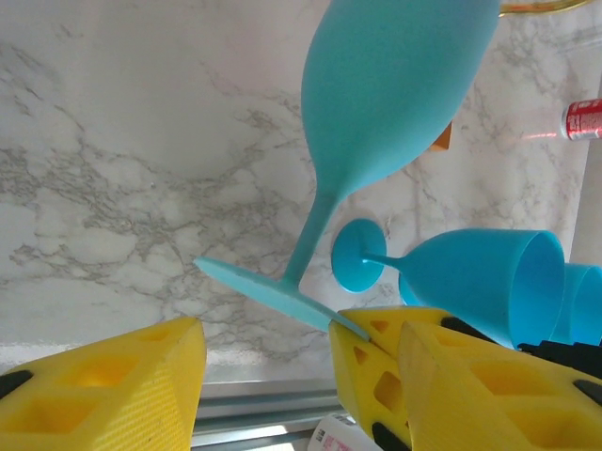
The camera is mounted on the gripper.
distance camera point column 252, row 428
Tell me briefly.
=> Roughly 317 millimeters.
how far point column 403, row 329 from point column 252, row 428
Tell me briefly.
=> ~282 millimeters
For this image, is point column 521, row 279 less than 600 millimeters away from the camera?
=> Yes
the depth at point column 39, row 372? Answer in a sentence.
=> The camera is 65 millimeters from point column 39, row 372.
